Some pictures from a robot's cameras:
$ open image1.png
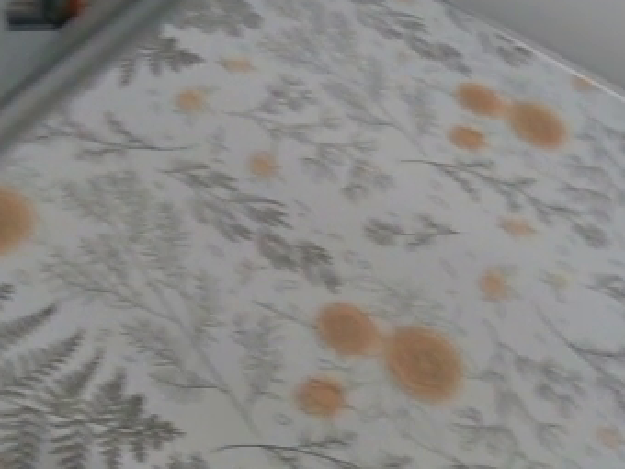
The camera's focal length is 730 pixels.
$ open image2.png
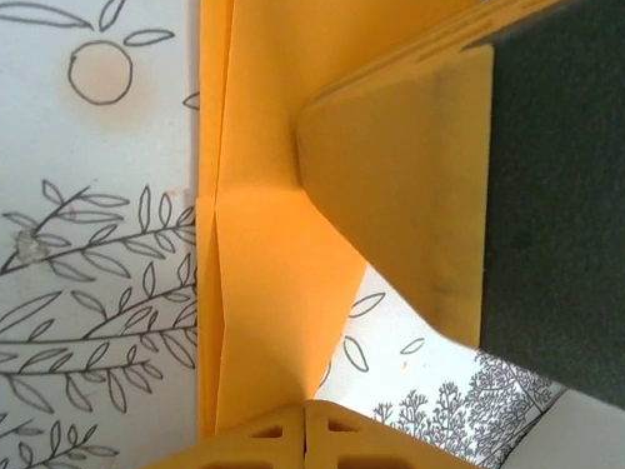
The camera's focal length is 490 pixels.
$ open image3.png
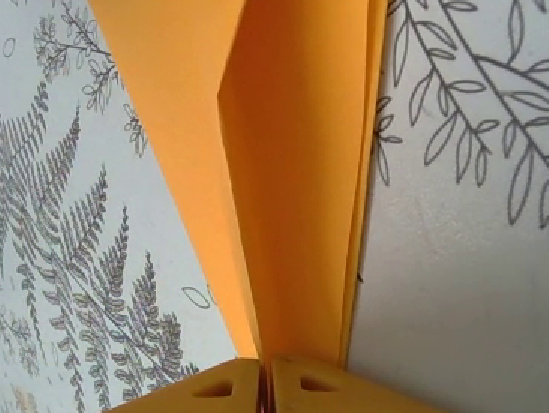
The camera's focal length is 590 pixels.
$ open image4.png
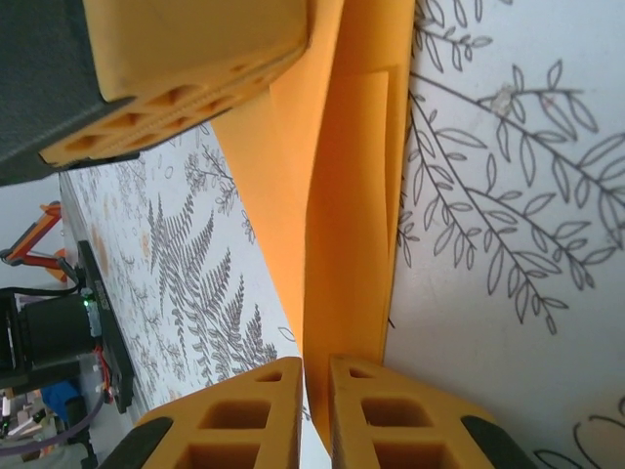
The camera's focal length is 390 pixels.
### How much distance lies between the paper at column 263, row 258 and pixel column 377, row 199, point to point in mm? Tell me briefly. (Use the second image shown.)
Best guess: 26 millimeters.

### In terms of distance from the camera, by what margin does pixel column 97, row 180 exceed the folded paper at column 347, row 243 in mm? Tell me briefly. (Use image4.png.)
Pixel column 97, row 180 is 250 millimeters farther back.

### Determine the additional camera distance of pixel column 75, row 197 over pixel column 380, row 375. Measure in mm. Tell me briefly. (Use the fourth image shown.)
The gap is 392 millimeters.

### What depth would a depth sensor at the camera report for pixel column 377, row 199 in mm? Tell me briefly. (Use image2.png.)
Approximately 64 millimeters.

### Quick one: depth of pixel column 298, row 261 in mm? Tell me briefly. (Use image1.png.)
I'd estimate 366 millimeters.

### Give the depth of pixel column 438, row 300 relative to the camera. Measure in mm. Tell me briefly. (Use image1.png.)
About 373 millimeters.

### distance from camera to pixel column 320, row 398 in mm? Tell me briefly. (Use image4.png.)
Looks like 99 millimeters.

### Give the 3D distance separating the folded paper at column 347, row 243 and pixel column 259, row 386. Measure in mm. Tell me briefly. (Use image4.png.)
It's about 36 millimeters.

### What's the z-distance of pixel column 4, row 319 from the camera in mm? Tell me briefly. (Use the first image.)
It's about 311 millimeters away.

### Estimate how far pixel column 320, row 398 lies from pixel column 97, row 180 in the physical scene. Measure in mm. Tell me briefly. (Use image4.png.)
Just about 322 millimeters.

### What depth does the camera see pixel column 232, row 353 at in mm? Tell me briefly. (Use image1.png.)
It's 327 millimeters away.

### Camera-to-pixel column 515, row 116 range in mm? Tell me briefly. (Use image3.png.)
I'd say 62 millimeters.

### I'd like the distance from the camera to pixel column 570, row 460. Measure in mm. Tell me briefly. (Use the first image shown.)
335 millimeters from the camera.

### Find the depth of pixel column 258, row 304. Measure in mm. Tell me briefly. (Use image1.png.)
It's roughly 346 millimeters from the lens.

